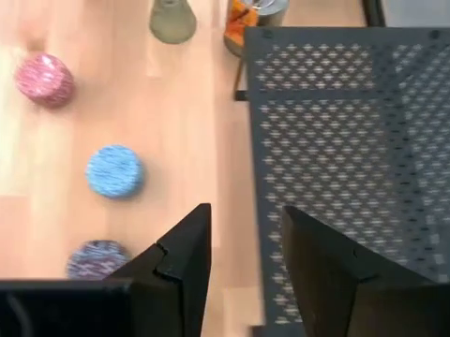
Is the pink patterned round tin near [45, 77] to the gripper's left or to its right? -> Left
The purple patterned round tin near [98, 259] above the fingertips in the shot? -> No
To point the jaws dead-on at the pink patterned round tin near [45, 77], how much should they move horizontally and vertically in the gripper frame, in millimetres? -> Left 232 mm, then up 29 mm
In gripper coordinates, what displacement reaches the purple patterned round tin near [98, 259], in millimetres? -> Left 144 mm, then down 151 mm, then forward 176 mm
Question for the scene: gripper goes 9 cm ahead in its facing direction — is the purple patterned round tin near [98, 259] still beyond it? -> Yes
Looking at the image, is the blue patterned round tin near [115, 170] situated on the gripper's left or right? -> Left
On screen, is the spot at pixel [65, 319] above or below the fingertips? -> Below
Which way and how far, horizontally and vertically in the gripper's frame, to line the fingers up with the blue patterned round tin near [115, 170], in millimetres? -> Left 135 mm, then down 71 mm
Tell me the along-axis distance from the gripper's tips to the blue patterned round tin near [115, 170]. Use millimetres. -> 235 mm
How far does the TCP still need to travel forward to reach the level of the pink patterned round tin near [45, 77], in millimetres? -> 298 mm
